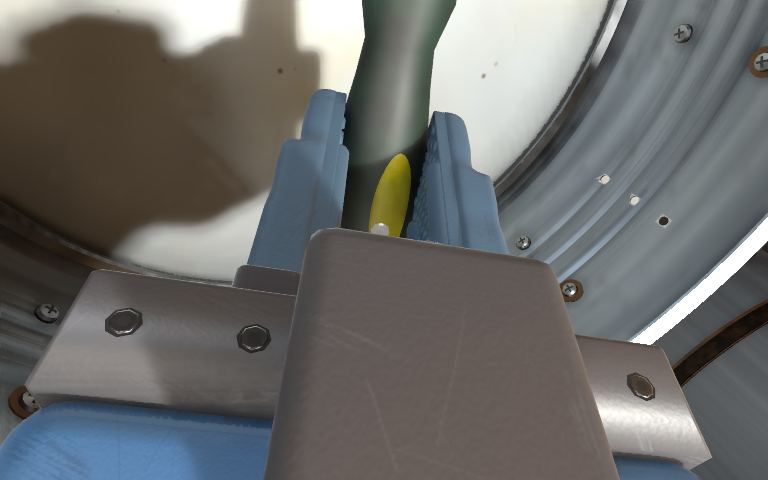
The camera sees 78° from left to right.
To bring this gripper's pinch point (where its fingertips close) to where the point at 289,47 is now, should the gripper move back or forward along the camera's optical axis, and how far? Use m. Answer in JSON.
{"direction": "forward", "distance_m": 0.063}

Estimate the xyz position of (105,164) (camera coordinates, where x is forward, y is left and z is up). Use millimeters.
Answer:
(218, 127, 34)

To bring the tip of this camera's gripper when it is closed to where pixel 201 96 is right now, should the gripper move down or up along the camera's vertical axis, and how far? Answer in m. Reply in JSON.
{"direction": "up", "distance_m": 0.032}

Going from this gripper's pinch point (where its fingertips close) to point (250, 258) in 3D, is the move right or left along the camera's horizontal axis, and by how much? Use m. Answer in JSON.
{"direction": "left", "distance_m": 0.025}

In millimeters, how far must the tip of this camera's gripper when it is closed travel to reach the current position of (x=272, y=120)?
101

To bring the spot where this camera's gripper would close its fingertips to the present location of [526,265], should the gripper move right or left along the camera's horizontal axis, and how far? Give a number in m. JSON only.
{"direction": "right", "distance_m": 0.018}

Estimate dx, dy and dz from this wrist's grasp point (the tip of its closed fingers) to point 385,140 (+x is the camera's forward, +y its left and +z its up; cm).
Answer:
(-2.0, -0.1, -0.5)

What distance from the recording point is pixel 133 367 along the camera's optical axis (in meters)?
0.062

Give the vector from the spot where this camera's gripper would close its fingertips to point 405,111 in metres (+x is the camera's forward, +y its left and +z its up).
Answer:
(-0.023, -0.007, 0.003)

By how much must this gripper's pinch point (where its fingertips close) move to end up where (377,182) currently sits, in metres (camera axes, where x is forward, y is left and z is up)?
(-0.015, 0.001, -0.016)

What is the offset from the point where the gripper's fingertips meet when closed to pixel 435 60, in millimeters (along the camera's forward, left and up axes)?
(95, -28, 61)

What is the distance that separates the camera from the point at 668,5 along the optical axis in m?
0.247

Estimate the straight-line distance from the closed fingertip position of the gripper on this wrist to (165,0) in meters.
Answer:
0.112

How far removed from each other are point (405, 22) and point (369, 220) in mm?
56

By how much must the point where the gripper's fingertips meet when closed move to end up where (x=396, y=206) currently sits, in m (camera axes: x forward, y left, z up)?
(-0.009, -0.004, -0.023)

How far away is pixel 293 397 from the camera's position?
0.041 meters

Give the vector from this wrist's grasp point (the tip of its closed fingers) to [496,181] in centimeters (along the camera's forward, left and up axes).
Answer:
(16.7, -7.6, 0.7)

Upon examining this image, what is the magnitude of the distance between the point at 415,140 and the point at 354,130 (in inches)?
0.70

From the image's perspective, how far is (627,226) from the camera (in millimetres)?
259

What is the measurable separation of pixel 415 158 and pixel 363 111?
21 millimetres
